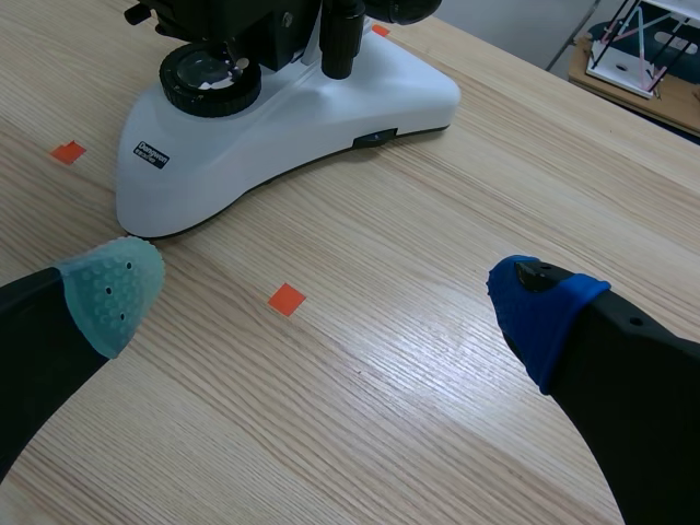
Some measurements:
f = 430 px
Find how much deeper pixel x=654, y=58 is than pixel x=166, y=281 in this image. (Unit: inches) 30.5 inches
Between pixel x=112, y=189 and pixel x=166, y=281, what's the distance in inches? 3.7 inches
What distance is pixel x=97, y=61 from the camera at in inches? 15.3 inches
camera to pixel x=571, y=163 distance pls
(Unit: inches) 16.4 inches
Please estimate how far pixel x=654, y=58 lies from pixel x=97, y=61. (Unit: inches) 49.2 inches
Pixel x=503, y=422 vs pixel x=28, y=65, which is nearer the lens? pixel x=503, y=422
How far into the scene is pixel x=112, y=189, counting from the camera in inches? 12.8 inches
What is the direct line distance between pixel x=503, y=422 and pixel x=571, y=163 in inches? 10.5 inches
